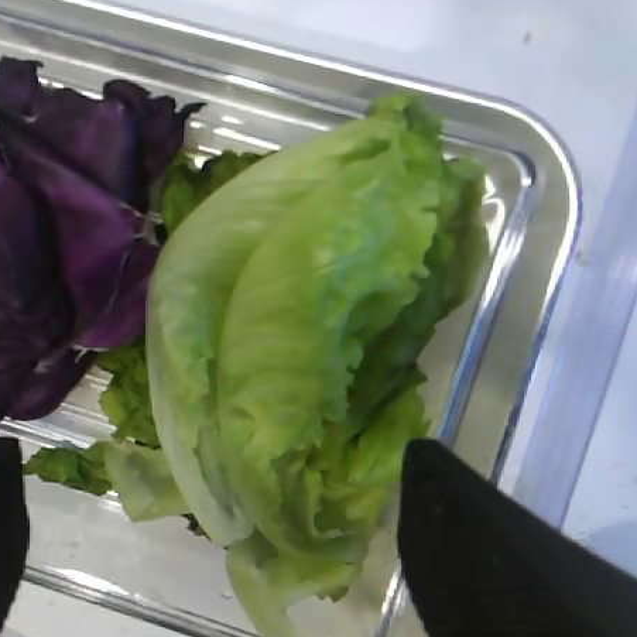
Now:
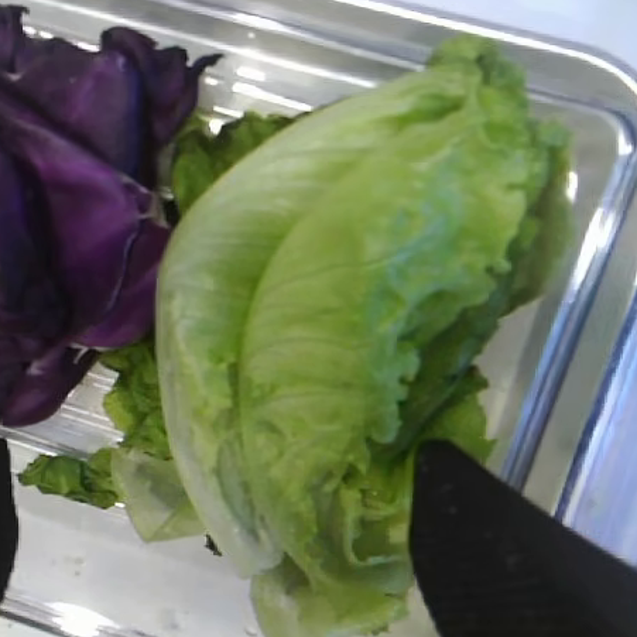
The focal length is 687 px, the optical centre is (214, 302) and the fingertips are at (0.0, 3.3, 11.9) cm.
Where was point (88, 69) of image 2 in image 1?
[92, 114]
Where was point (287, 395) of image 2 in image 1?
[256, 384]
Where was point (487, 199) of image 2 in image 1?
[409, 219]
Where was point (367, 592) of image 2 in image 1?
[327, 560]
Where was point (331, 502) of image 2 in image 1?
[296, 482]
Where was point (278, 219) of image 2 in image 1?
[248, 237]
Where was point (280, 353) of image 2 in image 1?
[250, 348]
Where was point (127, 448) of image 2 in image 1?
[120, 439]
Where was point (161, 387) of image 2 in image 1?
[150, 382]
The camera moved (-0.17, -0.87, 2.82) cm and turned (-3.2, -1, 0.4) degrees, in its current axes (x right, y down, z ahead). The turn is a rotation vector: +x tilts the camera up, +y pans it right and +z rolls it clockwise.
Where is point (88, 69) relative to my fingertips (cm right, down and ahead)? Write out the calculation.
Same point in image 1: (92, 114)
Lens distortion: small
With the camera's turn undone = (92, 114) rotated by (3.2, 1, -0.4) degrees = (101, 74)
Disparity in x = 101 − 88 = 13 px
Pixels from centre = 101 − 214 = -113 px
Depth = (focal length × move right − pixels from centre × move ahead) / disparity = (687 × (-0.17) − (-113) × 2.82) / 13 = (-116.79 − (-318.66)) / 13 = 201.87 / 13 = 15.5 cm
Right of the camera = (x − centre x) × depth / focal length = (88 − 214) × 15.5 / 687 = -2.8 cm
Down from the camera = (y − centre y) × depth / focal length = (69 − 302) × 15.5 / 687 = -5.3 cm
From the fingertips = (right, down, depth) − fingertips = (-2.8, -5.3, 15.5) − (0.0, 3.3, 11.9) = (-2.8, -8.6, 3.6) cm
Would the fingertips close on that exact spot? no
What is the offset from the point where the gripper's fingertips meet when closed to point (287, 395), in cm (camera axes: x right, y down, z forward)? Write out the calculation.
Same point in image 1: (256, 384)
Lens distortion: small
With the camera's turn undone = (256, 384) rotated by (3.2, 1, -0.4) degrees = (268, 345)
Disparity in y = 345 − 395 = -50 px
Pixels from centre = 345 − 302 = 43 px
Depth = (focal length × move down − pixels from centre × move ahead) / disparity = (687 × (-0.87) − 43 × 2.82) / (-50) = (-597.69 − 121.26) / (-50) = -718.95 / (-50) = 14.4 cm
Right of the camera = (x − centre x) × depth / focal length = (287 − 214) × 14.4 / 687 = 1.5 cm
Down from the camera = (y − centre y) × depth / focal length = (395 − 302) × 14.4 / 687 = 1.9 cm
From the fingertips = (right, down, depth) − fingertips = (1.5, 1.9, 14.4) − (0.0, 3.3, 11.9) = (1.5, -1.4, 2.5) cm
Would the fingertips close on that exact spot? no
